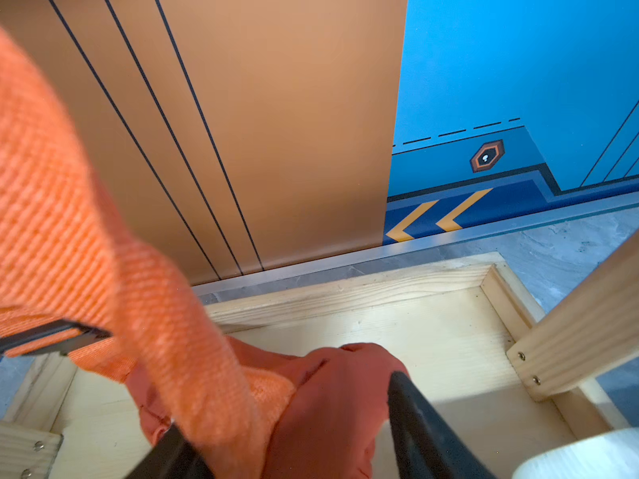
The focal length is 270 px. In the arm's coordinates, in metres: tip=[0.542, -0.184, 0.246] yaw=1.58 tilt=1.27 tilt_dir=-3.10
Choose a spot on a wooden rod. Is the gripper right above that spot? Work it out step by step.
Wooden rod: at (614, 306)
Going straight down, the gripper lands at: (334, 474)
Offset right in the picture ≈ 0.193 m
Offset up in the picture ≈ 0.061 m
Picture right, in the arm's axes = (cos(yaw), sin(yaw)) = (cos(1.58), sin(1.58)) = (-0.009, 1.000)
Picture up, in the arm's axes = (-sin(yaw), cos(yaw)) = (-1.000, -0.009)
Move = offset right × picture right + offset up × picture up = 0.193 × (-0.009, 1.000) + 0.061 × (-1.000, -0.009) = (-0.063, 0.192) m
Target = tip + move = (0.542, -0.184) + (-0.063, 0.192) = (0.479, 0.008) m
Length of the move = √((-0.063)² + 0.192²) = 0.202 m
Lined up (within 0.02 m)? 0.202 ≥ 0.02, so no
